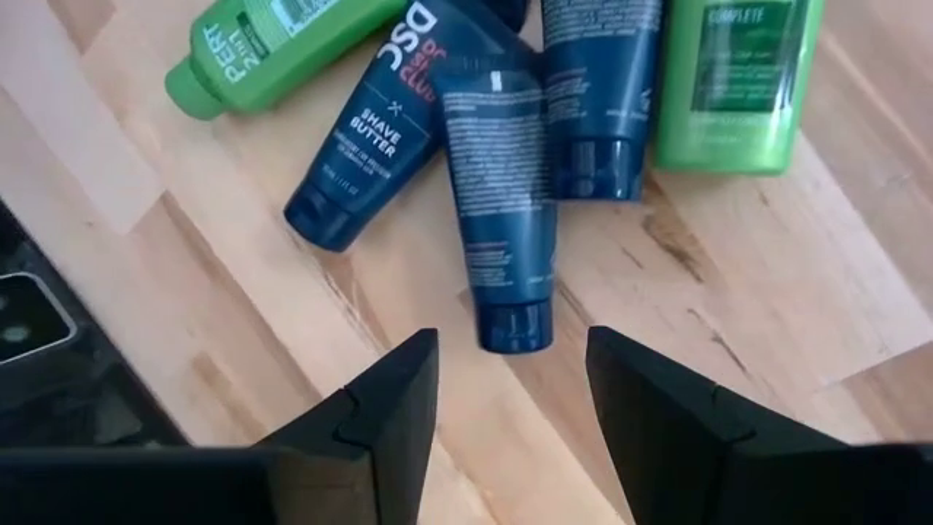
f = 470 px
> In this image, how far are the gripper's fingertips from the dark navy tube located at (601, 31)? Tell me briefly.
3.6 in, roughly.
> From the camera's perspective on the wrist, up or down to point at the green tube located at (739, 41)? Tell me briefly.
Up, as the camera sees it.
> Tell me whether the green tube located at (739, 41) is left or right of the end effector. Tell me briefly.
Pretty sure it's right.
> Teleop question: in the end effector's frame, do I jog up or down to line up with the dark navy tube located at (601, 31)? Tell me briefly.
It's up in the gripper's frame.
